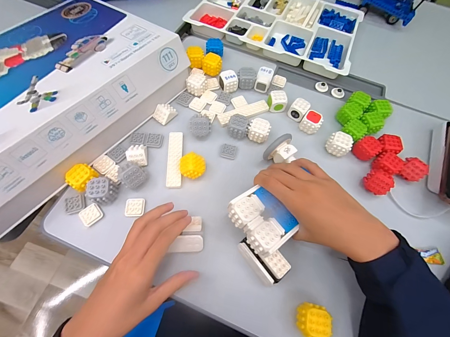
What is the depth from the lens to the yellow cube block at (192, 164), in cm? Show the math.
Edges: (192, 151), (192, 179)
Actual size across the view ≈ 4.5 cm
Size in the image = 179 - 151 = 28 px
Focal length ≈ 220 px
Distance = focal length · actual size / size in the image = 220 · 4.5 / 28 = 35.4 cm
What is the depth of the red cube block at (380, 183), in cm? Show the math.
Edges: (362, 182), (394, 182)
Actual size across the view ≈ 5.3 cm
Size in the image = 394 - 362 = 32 px
Distance = focal length · actual size / size in the image = 220 · 5.3 / 32 = 36.4 cm
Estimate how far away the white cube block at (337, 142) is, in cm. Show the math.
Edges: (327, 138), (351, 149)
Actual size across the view ≈ 4.6 cm
Size in the image = √((351 - 327)² + (149 - 138)²) = 26 px
Distance = focal length · actual size / size in the image = 220 · 4.6 / 26 = 38.9 cm
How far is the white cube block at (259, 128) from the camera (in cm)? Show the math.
Edges: (263, 118), (254, 142)
Actual size across the view ≈ 4.5 cm
Size in the image = √((263 - 254)² + (142 - 118)²) = 26 px
Distance = focal length · actual size / size in the image = 220 · 4.5 / 26 = 38.1 cm
